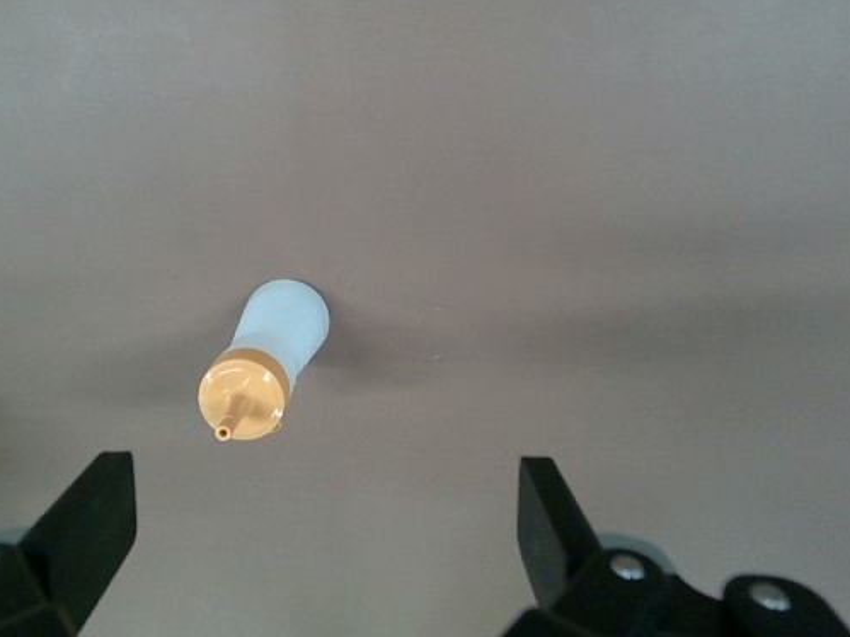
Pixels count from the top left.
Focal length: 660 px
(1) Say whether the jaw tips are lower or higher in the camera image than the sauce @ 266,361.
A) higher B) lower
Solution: B)
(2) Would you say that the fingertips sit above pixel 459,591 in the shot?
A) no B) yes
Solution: B)
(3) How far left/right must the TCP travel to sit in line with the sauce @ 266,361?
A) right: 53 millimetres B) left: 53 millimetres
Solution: B)
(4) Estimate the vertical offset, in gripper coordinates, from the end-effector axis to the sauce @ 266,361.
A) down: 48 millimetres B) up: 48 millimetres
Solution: A)
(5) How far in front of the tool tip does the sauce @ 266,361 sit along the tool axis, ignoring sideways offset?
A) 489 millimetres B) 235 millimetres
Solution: B)
